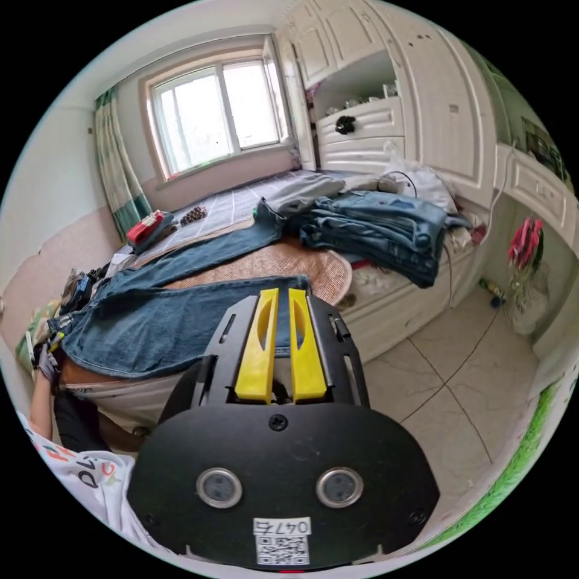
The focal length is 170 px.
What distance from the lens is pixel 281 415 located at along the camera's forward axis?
0.156ft

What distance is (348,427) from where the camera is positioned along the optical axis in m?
0.04

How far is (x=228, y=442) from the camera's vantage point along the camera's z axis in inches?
1.52

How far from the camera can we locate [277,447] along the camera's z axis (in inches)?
1.52

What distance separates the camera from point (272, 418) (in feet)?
0.15
